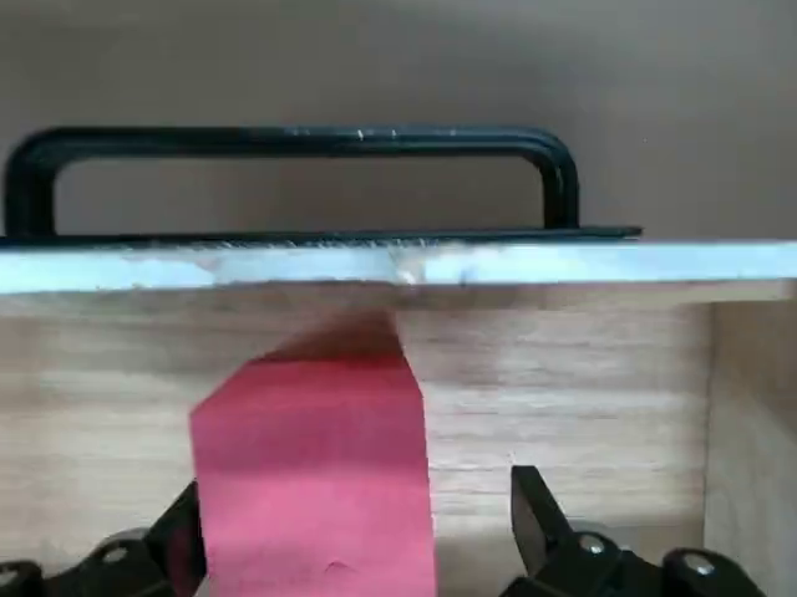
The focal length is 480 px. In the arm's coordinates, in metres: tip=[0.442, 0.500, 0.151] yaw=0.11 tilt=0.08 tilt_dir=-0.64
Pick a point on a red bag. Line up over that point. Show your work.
Red bag: at (313, 467)
Where the gripper would land: (373, 469)
Offset right in the image: about -0.014 m
Offset up in the image: about 0.022 m
Image right, in the arm's axes = (cos(yaw), sin(yaw)) = (cos(0.11), sin(0.11)) = (0.994, 0.110)
Image up, in the arm's axes = (-sin(yaw), cos(yaw)) = (-0.110, 0.994)
Move = offset right * image right + offset up * image up = -0.014 * (0.994, 0.110) + 0.022 * (-0.110, 0.994) = (-0.016, 0.020) m
Target = tip + move = (0.442, 0.500) + (-0.016, 0.020) = (0.426, 0.520) m
Distance to move = sqrt((-0.016)^2 + 0.020^2) = 0.026 m
Lined up to begin with (within 0.02 m)? 0.026 >= 0.02, so no
